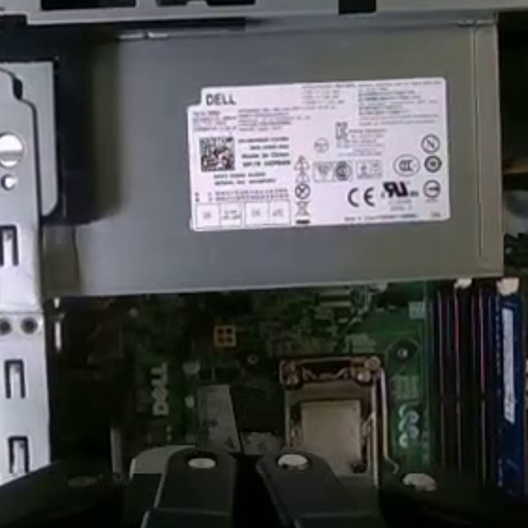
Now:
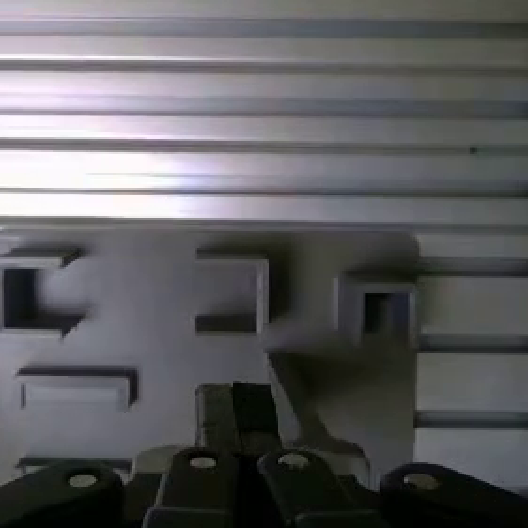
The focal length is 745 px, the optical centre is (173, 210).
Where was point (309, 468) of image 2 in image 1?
on the gripper
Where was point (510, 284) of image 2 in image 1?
hidden
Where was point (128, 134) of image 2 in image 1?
out of view
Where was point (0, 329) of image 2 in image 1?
out of view
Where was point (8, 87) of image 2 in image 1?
out of view
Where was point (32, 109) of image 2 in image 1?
out of view
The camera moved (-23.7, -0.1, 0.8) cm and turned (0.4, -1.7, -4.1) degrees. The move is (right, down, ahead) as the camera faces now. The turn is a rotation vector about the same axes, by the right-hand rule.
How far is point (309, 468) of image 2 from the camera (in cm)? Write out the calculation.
Match in image 1: it moves with the camera, so can't triangulate
Depth by eye: about 11.9 cm
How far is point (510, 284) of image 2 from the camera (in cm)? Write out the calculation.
Match in image 1: hidden, so can't triangulate
Depth by eye: about 37.4 cm
